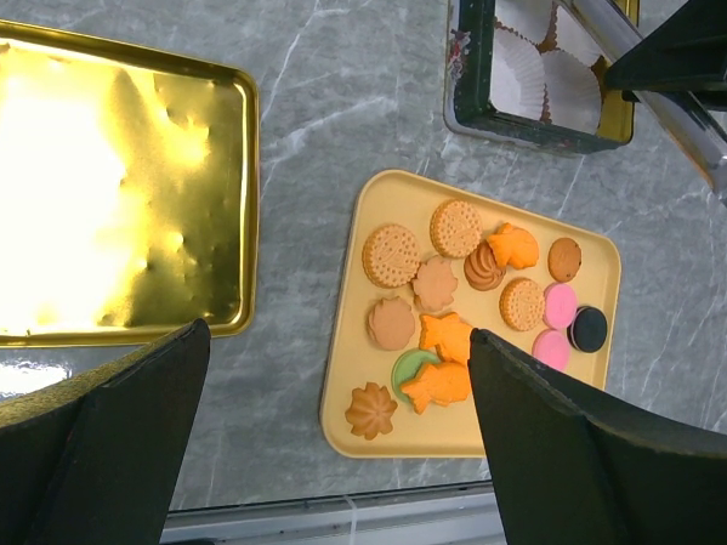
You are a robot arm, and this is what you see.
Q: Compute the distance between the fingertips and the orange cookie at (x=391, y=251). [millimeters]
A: 219
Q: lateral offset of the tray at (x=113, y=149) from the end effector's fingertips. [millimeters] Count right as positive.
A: -144
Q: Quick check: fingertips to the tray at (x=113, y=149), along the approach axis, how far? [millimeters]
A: 160
